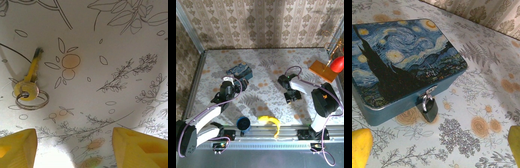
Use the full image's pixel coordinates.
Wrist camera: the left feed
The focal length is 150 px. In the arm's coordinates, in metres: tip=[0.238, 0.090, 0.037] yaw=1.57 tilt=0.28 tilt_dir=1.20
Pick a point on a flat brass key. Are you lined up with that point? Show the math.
Flat brass key: pixel (31, 77)
Spot straight below the gripper: (64, 105)
Offset right in the image ≈ -0.022 m
Offset up in the image ≈ 0.030 m
Image right, in the arm's axes = (cos(yaw), sin(yaw)) = (cos(1.57), sin(1.57)) = (0.001, 1.000)
Image up, in the arm's axes = (-sin(yaw), cos(yaw)) = (-1.000, 0.001)
Move = offset right · image right + offset up · image up = -0.022 · (0.001, 1.000) + 0.030 · (-1.000, 0.001) = (-0.030, -0.022) m
Target = tip + move = (0.238, 0.090) + (-0.030, -0.022) = (0.208, 0.068) m
Distance to move = √((-0.030)² + (-0.022)²) = 0.037 m
Lined up (within 0.02 m)? 0.037 ≥ 0.02, so no
